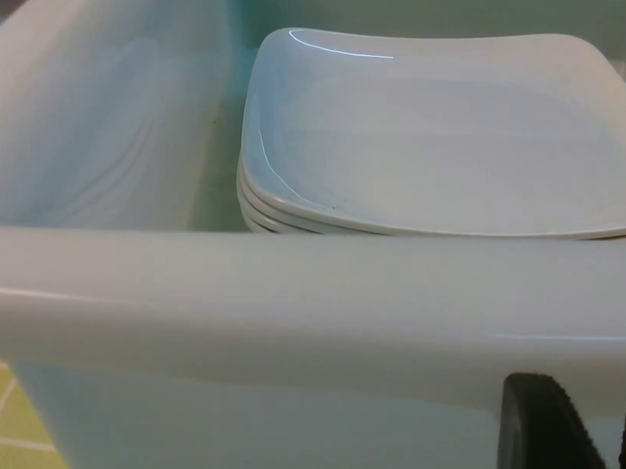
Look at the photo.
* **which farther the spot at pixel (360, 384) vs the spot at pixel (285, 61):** The spot at pixel (285, 61)
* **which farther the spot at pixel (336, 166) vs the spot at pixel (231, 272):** The spot at pixel (336, 166)
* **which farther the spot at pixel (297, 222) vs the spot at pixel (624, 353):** The spot at pixel (297, 222)
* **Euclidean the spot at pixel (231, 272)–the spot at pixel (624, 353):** 7 cm
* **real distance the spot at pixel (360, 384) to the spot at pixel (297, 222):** 19 cm
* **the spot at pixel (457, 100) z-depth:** 45 cm
